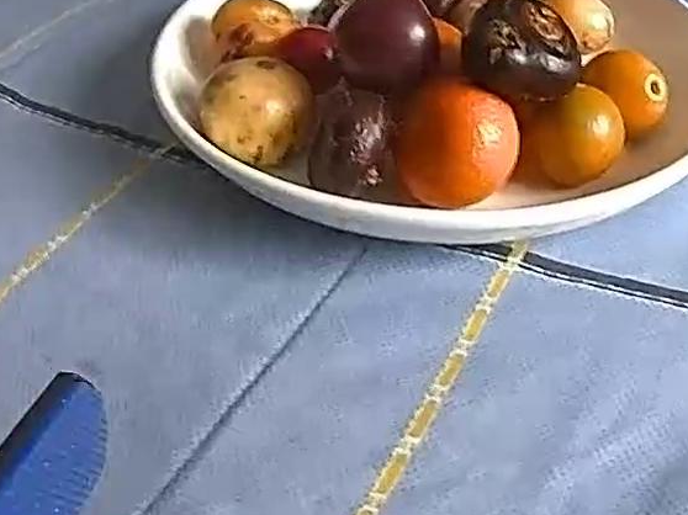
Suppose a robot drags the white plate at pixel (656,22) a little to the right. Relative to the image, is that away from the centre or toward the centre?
Away from the centre
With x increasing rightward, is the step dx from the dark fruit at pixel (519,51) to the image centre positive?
No
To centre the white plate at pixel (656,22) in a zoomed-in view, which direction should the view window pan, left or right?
Right
